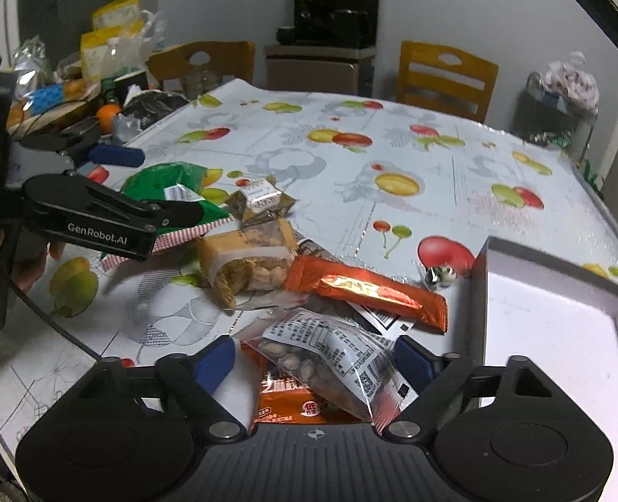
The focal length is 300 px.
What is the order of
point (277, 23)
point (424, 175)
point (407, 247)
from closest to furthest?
point (407, 247) → point (424, 175) → point (277, 23)

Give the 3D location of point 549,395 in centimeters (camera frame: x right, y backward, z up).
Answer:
(6.7, -5.7, -3.9)

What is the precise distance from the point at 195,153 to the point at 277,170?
0.499 ft

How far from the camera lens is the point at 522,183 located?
0.377m

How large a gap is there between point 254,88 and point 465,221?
637mm

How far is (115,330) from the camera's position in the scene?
0.664 ft

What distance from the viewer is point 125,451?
41 mm

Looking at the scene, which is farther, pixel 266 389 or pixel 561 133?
pixel 561 133

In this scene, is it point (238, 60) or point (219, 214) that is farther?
point (238, 60)

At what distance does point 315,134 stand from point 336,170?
130 mm

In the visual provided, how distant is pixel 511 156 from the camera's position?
451mm

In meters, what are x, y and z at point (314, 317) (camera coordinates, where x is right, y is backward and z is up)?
(0.003, -0.155, -0.034)

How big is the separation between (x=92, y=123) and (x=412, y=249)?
0.631 meters

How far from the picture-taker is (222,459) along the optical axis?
45mm

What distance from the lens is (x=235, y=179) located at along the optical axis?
36.1cm

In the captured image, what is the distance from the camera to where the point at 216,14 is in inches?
50.42

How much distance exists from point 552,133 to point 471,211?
121.6 cm

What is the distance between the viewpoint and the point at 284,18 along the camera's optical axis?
122.9 cm

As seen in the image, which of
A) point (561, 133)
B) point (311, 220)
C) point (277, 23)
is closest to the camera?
point (311, 220)

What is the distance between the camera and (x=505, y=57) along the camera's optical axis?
3.114 ft

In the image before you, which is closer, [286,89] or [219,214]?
[219,214]

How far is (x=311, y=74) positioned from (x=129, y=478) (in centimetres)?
126.9

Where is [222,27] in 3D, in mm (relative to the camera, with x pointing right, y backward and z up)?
(-494, -1330, 1275)
